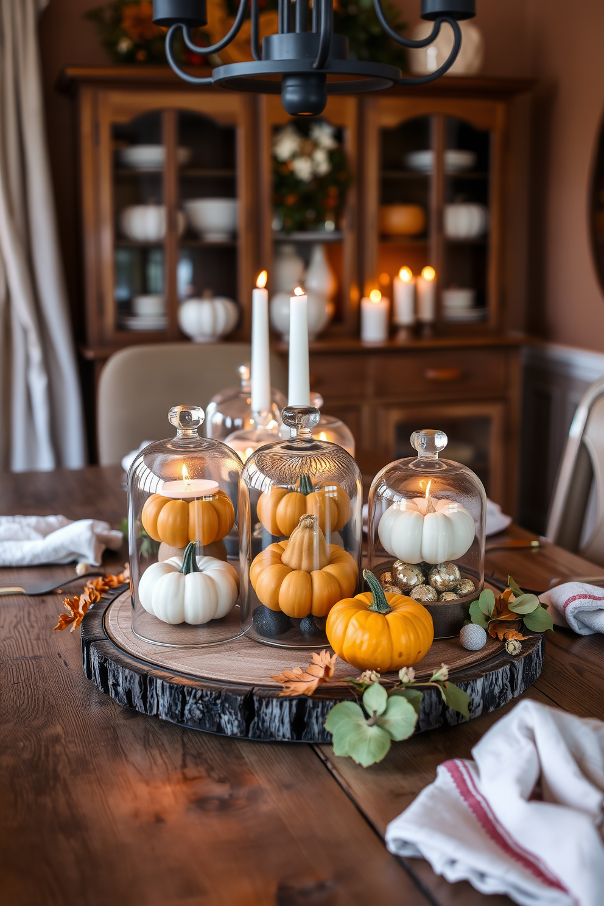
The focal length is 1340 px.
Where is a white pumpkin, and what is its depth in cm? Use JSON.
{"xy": [189, 589], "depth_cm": 128.5}
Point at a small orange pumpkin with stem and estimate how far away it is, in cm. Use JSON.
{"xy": [379, 629], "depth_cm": 119.3}
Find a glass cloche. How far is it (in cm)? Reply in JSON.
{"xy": [297, 534], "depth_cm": 125.3}
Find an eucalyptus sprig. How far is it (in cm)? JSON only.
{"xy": [386, 713], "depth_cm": 114.3}
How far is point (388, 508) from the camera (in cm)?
132.8
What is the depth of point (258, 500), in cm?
129.2
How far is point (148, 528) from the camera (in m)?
1.32
